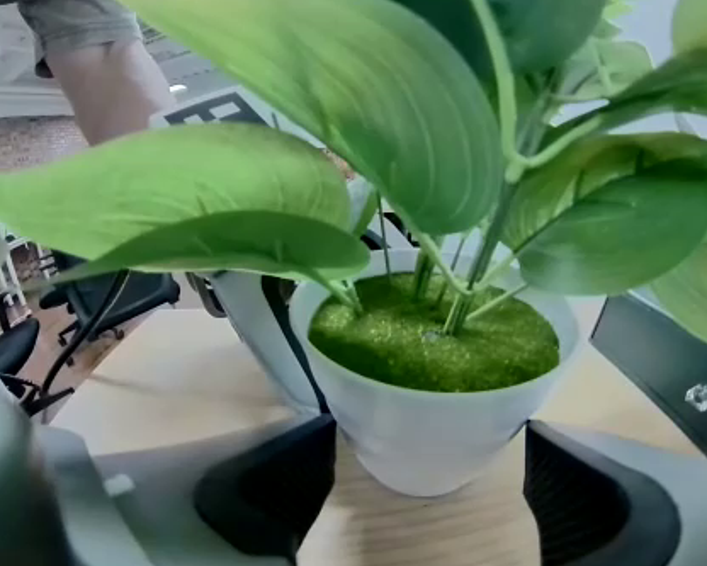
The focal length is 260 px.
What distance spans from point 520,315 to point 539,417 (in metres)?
0.102

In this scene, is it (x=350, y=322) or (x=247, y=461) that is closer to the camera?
(x=247, y=461)

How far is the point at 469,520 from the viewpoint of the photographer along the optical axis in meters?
0.083

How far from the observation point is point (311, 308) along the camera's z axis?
9.4 centimetres

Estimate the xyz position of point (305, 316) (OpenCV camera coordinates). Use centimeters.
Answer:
(-1.7, 1.1, 9.0)

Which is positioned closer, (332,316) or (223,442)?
(223,442)

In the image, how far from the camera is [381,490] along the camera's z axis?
0.107 metres

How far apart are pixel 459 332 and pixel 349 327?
40mm

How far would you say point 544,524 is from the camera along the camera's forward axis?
45 millimetres

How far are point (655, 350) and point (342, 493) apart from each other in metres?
0.238

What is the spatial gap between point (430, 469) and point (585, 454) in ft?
0.160

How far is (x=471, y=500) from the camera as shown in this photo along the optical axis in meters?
0.091

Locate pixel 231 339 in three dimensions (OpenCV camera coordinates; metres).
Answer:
(-0.115, 0.051, 0.241)

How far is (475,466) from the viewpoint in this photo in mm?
70

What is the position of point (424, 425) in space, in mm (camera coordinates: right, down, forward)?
(16, 35, 56)

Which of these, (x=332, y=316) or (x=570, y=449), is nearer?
(x=570, y=449)

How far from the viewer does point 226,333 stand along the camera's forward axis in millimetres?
249

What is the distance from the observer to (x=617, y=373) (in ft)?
0.440

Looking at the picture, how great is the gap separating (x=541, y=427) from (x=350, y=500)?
0.319 feet

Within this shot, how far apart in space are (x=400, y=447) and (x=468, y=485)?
75mm

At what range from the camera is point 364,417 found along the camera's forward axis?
65 millimetres
